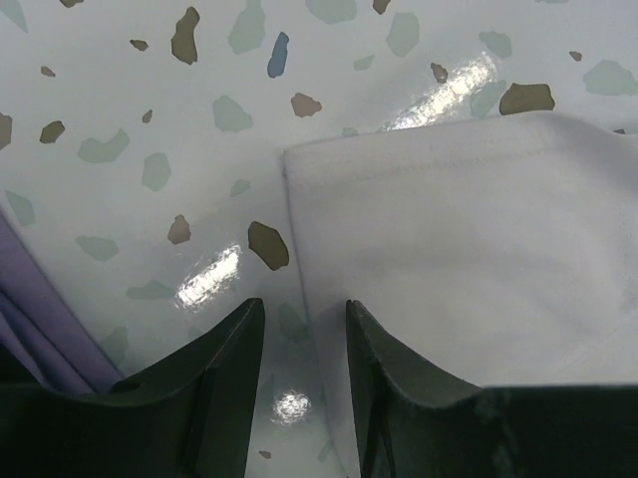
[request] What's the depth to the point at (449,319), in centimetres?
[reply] 15.5
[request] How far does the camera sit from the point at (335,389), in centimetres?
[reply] 15.6
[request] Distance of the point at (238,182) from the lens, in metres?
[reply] 0.145
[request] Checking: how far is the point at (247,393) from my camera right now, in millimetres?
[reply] 112
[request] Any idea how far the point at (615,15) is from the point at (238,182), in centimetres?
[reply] 15.4
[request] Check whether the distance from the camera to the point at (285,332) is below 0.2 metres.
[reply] Yes.
